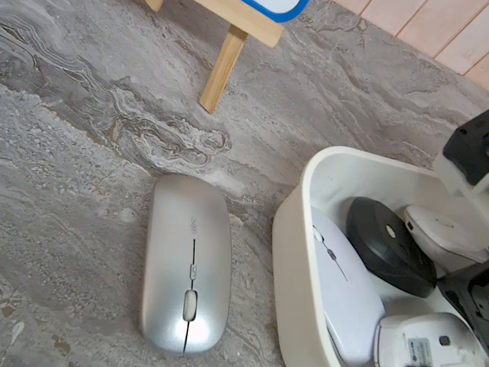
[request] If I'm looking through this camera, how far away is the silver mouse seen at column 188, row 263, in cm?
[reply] It's 22.1 cm away.
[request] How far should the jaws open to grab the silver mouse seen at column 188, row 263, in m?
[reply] Maybe 0.054 m.
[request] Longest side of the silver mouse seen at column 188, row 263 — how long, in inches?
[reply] Roughly 4.1 in.
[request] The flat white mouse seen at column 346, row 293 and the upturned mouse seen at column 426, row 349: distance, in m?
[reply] It's about 0.059 m.
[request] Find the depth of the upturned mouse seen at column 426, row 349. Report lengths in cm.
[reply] 24.1 cm, roughly.
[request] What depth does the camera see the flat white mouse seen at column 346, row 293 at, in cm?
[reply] Looks like 25.4 cm.
